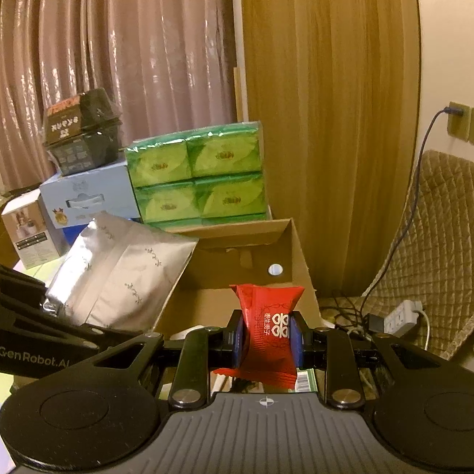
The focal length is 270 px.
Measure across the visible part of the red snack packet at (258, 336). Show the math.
Real size ≈ 5.2 cm
Edges: (255, 381), (262, 286)
Apparent size = sqrt((262 - 255)^2 + (381 - 286)^2) = 95 px
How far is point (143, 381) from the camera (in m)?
0.06
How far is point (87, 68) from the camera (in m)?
1.02
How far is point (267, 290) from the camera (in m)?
0.15
